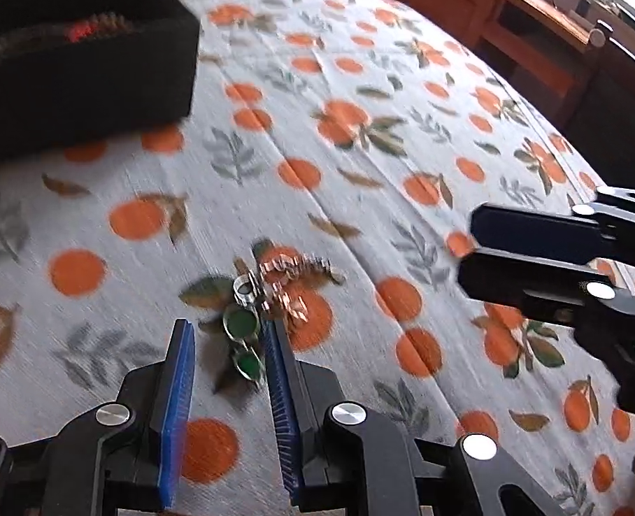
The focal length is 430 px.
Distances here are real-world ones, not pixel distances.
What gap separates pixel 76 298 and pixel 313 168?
124 millimetres

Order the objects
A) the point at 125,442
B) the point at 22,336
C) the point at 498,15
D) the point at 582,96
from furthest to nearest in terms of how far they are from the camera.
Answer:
the point at 498,15 > the point at 582,96 > the point at 22,336 > the point at 125,442

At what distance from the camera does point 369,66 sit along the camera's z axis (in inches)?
11.38

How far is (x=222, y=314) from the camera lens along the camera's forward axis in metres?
0.15

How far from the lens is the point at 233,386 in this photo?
0.13 meters

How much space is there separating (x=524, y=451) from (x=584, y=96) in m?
0.74

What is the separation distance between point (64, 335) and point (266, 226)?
0.295 feet

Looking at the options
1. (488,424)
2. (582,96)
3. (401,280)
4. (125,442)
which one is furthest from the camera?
(582,96)

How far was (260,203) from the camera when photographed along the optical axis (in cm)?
18.2

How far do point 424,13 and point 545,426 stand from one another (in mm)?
1440

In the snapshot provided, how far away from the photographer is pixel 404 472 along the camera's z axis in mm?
68

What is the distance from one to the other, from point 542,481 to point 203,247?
172 mm

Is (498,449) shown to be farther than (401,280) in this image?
No

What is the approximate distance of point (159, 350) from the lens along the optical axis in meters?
0.13

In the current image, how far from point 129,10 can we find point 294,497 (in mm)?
258

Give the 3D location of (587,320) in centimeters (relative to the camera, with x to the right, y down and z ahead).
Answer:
(8.4, 2.0, 11.2)

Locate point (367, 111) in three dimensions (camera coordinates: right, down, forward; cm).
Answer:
(3.3, -8.8, 25.1)

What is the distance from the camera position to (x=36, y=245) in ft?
0.45

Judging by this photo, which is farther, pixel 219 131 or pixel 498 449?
pixel 219 131

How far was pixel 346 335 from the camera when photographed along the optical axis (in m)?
0.16

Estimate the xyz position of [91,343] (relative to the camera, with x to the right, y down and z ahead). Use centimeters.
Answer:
(-7.2, 2.9, 12.5)

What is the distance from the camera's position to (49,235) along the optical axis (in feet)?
0.46

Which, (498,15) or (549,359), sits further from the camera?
(498,15)
